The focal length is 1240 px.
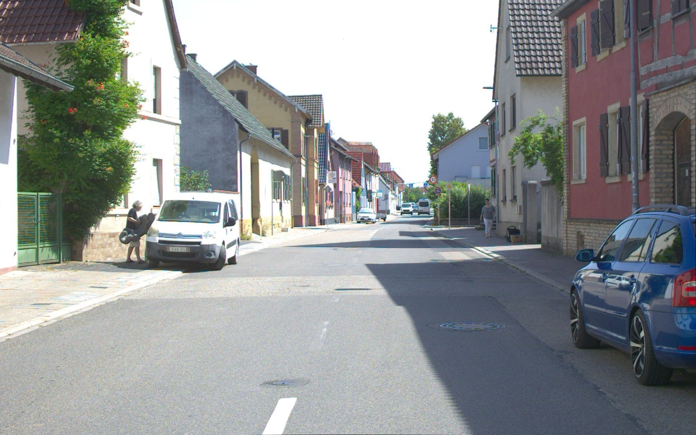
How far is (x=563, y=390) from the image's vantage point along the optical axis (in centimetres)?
987

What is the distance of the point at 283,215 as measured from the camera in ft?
202

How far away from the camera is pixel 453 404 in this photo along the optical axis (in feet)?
30.2

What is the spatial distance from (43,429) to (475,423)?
2.92 meters

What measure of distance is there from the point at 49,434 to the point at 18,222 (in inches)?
709

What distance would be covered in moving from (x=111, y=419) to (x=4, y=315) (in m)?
8.15

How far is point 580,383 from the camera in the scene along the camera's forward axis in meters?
10.1

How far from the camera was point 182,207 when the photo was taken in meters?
30.2

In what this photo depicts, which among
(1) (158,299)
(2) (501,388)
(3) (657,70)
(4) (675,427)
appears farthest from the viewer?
(3) (657,70)

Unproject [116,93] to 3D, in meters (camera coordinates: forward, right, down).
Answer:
(29.29, -5.41, -2.80)

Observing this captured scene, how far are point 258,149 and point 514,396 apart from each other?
145 feet

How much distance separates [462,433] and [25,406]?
3391mm

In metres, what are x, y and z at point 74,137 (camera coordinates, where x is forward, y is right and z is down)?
(28.85, -6.30, -1.74)

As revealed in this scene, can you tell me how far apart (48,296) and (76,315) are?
101 inches

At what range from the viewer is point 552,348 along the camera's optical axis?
12.6m

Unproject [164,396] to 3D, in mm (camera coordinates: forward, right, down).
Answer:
(9562, -1396, 1401)

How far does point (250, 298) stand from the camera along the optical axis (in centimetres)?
1900

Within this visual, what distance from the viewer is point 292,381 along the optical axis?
10336 millimetres

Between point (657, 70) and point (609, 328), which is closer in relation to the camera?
point (609, 328)

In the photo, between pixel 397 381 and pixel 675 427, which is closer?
pixel 675 427

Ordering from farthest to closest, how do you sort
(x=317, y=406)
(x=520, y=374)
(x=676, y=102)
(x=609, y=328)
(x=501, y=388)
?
(x=676, y=102) > (x=609, y=328) > (x=520, y=374) > (x=501, y=388) > (x=317, y=406)

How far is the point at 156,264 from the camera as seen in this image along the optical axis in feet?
92.6

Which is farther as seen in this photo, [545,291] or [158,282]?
[158,282]
